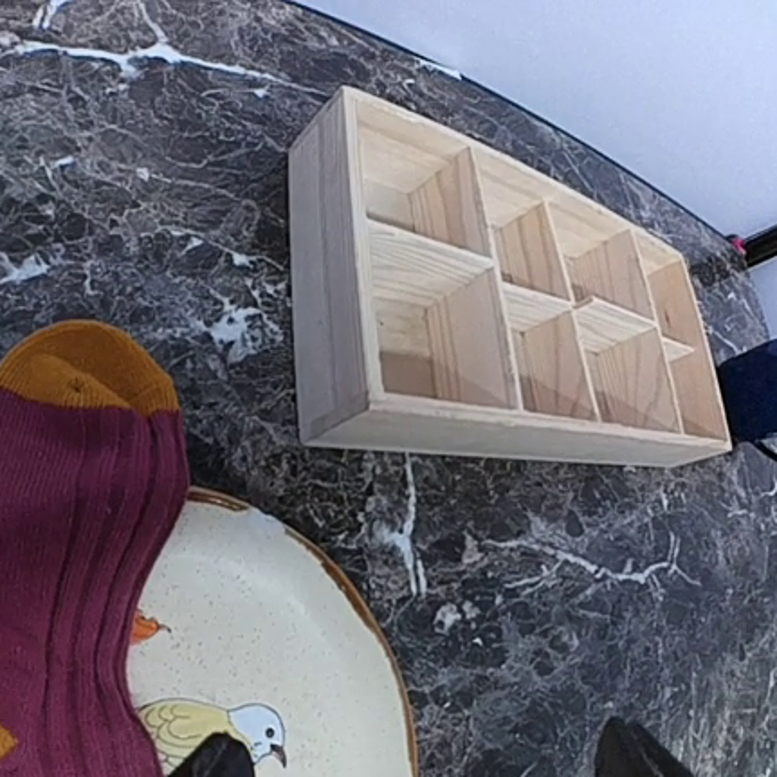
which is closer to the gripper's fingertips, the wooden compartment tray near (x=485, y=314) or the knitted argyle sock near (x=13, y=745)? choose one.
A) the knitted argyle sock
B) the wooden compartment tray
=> A)
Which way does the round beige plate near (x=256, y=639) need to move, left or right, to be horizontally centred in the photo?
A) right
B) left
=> A)
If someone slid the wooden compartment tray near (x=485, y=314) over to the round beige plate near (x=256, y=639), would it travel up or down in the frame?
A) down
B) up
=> A)
